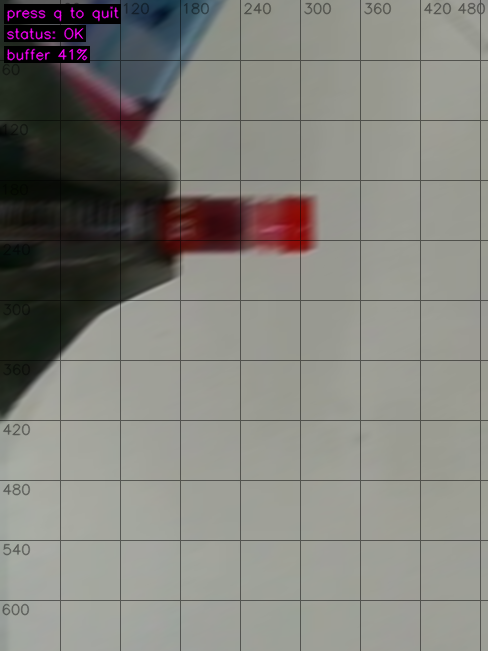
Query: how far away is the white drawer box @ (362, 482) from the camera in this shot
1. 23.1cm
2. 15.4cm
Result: 1
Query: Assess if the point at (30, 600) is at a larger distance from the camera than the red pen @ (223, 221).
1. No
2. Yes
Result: 2
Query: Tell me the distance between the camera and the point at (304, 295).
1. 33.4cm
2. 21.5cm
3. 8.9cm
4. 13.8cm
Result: 2
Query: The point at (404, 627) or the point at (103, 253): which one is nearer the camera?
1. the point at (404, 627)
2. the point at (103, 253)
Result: 2
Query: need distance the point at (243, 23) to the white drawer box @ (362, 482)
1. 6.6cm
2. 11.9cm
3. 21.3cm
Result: 2
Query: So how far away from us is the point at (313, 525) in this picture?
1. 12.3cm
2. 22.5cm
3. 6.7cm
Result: 2
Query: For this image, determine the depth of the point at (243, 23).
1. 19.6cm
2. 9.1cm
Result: 1
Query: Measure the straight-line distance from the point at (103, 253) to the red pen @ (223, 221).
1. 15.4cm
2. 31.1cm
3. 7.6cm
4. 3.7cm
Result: 4
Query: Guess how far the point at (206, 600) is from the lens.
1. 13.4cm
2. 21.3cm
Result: 2
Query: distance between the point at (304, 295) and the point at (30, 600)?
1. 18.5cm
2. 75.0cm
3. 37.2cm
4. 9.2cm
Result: 4
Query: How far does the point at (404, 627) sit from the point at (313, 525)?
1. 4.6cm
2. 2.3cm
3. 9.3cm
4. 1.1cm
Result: 1
